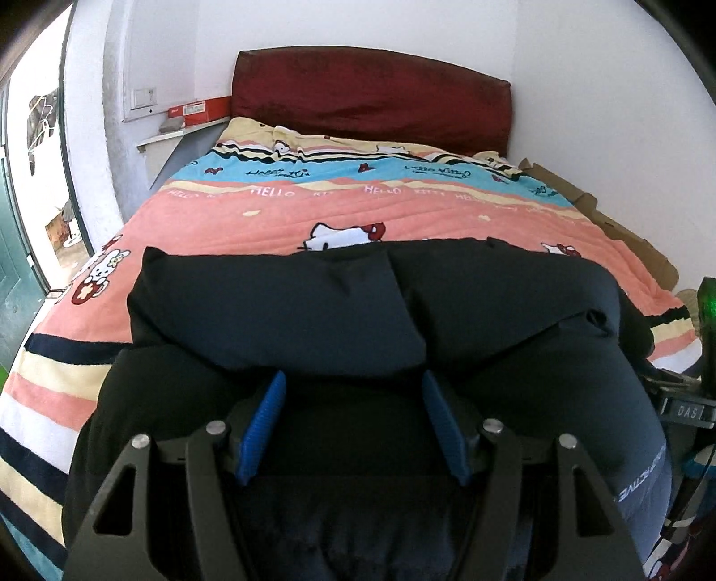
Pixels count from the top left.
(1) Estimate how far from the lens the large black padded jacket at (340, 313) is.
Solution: 11.7 centimeters
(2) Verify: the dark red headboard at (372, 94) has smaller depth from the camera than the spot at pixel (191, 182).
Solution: No
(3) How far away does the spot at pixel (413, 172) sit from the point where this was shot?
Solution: 81.4 centimeters
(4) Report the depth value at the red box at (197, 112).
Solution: 83.7 centimeters
